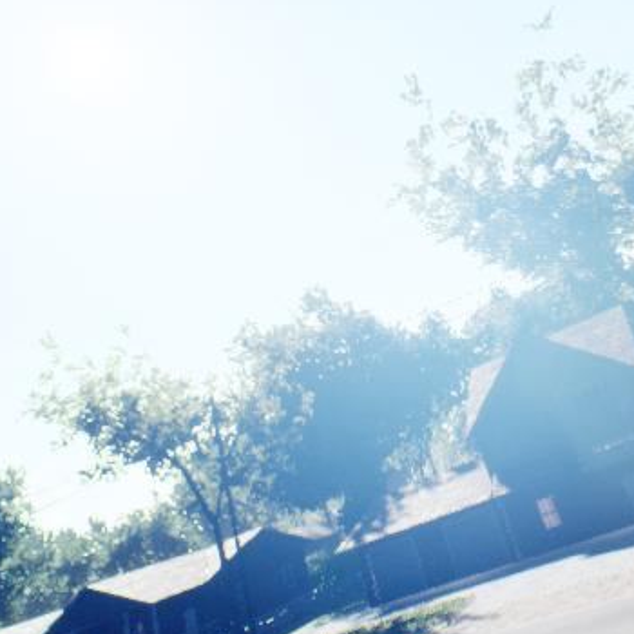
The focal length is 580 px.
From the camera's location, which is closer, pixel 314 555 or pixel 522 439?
pixel 522 439

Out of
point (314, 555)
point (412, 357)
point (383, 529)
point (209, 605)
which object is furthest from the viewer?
point (314, 555)

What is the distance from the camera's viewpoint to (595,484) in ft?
101

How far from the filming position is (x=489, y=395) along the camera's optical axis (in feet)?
113

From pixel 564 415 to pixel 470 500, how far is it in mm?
7403

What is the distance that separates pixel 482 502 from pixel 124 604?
2408 centimetres

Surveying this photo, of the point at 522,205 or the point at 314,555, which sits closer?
the point at 522,205

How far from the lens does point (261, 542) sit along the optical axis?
5022cm

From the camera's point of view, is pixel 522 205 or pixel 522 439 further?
pixel 522 439

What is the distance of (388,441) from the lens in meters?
70.4

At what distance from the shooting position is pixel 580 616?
18165mm

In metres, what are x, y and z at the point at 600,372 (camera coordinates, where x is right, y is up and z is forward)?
(15.40, -3.02, 30.05)

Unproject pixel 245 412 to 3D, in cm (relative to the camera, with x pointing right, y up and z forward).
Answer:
(-467, -650, 4512)

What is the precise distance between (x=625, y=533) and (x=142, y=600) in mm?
29155

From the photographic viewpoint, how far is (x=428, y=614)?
28170mm

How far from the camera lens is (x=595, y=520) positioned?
30.8m

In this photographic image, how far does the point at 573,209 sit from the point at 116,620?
45.3 metres

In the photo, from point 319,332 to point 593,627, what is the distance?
169 ft

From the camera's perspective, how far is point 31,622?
6985cm

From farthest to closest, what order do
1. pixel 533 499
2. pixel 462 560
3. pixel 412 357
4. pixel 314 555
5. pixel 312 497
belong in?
pixel 314 555
pixel 412 357
pixel 312 497
pixel 462 560
pixel 533 499

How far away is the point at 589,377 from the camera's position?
30.4 m

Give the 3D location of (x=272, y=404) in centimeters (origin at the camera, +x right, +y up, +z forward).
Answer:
(-262, -574, 4269)

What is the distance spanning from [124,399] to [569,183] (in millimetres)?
26001
